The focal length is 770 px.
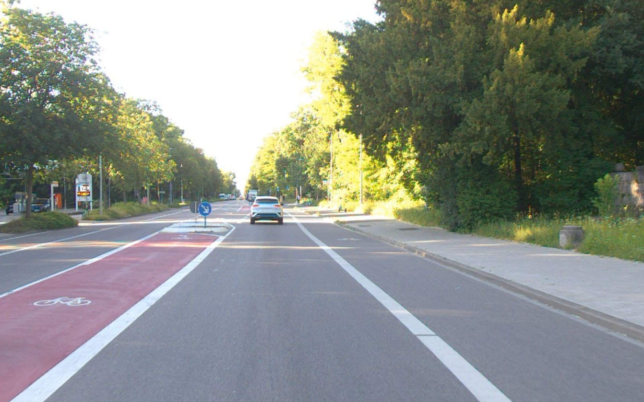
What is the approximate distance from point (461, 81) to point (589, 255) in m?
9.26

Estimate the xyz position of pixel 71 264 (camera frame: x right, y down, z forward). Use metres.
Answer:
(-5.64, 1.37, 17.37)

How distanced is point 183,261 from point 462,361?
11.6 meters

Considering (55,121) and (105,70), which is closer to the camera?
(55,121)

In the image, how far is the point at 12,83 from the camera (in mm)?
38017

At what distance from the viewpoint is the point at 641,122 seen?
28.4 metres

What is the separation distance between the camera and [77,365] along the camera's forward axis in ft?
22.5

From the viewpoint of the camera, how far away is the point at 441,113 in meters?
24.6

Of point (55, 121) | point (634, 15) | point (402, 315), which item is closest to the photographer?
point (402, 315)

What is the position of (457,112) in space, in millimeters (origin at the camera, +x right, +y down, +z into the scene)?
(4300, -2665, 24570)

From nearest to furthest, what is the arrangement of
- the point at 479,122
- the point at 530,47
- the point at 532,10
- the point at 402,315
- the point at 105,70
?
the point at 402,315 → the point at 479,122 → the point at 530,47 → the point at 532,10 → the point at 105,70

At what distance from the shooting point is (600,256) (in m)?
17.1

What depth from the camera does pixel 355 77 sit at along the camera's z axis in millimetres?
28210

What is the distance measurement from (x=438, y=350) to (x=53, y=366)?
3.61 metres

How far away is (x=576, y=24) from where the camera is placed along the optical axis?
27.3 m

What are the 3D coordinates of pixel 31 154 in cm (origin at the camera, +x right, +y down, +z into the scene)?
(-1451, -223, 3843)

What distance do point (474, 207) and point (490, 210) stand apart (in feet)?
1.99

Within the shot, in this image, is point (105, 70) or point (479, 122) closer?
point (479, 122)

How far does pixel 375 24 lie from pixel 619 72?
912 centimetres

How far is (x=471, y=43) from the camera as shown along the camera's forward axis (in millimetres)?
24400

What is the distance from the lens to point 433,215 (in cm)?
3455

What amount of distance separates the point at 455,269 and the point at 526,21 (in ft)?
47.5

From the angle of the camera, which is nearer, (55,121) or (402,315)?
(402,315)
